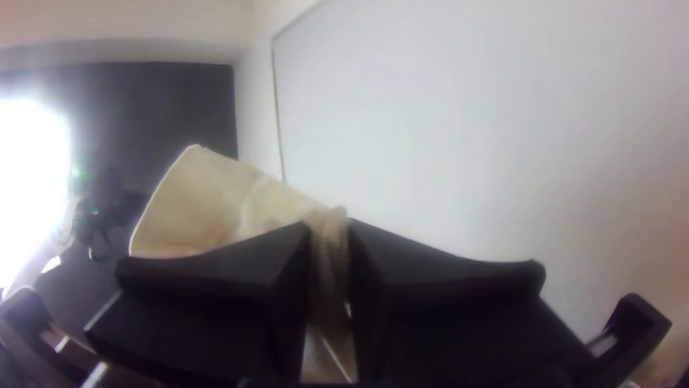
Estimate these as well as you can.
Under 30 centimetres from the camera, the surface at (510, 32)?
no
Judging from the image, how far is the surface at (164, 123) from the surface at (195, 116)?
20.5 centimetres
Can you see whether the surface at (315, 36) or the surface at (475, 204) is farther from the camera?
the surface at (315, 36)
depth from camera for the surface at (164, 123)
134.6 centimetres
Compared with the surface at (299, 165), is the surface at (195, 116) closer to the camera?
no
Let me know the depth of the surface at (368, 113).
84.3 centimetres
Checking: how far is the surface at (315, 36) from the surface at (510, 32)?
71.9 centimetres
